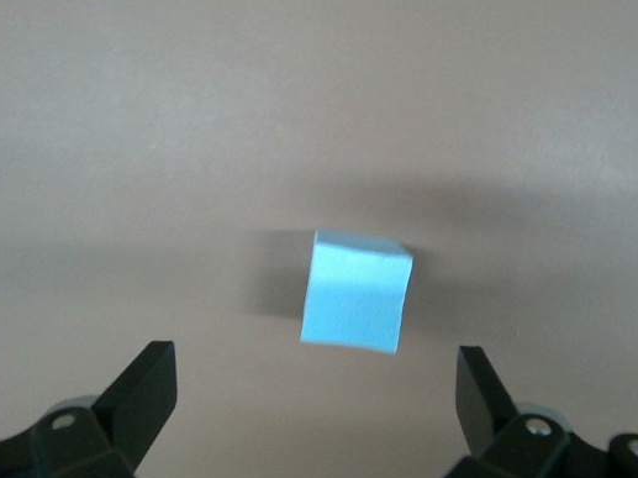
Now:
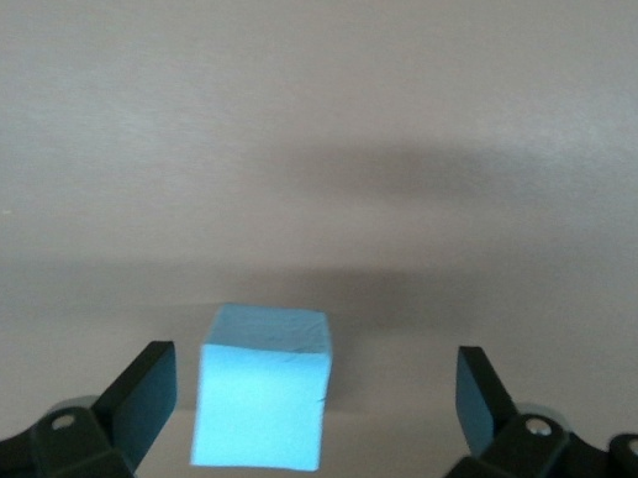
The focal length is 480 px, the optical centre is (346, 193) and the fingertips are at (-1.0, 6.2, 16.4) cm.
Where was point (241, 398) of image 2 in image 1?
[341, 288]
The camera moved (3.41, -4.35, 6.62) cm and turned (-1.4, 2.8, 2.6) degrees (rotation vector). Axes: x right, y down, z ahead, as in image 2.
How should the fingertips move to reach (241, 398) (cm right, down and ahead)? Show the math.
Same point in image 1: (341, 288)
Lens distortion: small
Corrected for the turn = (341, 288) rotated by (1.4, -2.8, -2.6) degrees = (322, 277)
Shift in y = 277 - 398 = -121 px
Pixels from centre = 277 - 193 = 84 px
Depth = (focal length * move down - pixels from centre * move ahead) / shift = (480 * (-4.35) - 84 * 6.62) / (-121) = (-2088 - 556.08) / (-121) = -2644.08 / (-121) = 21.9 cm
Right of the camera = (x - centre x) * depth / focal length = (241 - 346) * 21.9 / 480 = -4.8 cm
Down from the camera = (y - centre y) * depth / focal length = (398 - 193) * 21.9 / 480 = 9.4 cm
Offset = (right, down, depth) - fingertips = (-4.8, 9.4, 21.9) - (-1.0, 6.2, 16.4) = (-3.8, 3.2, 5.5) cm
Between the fingers? no
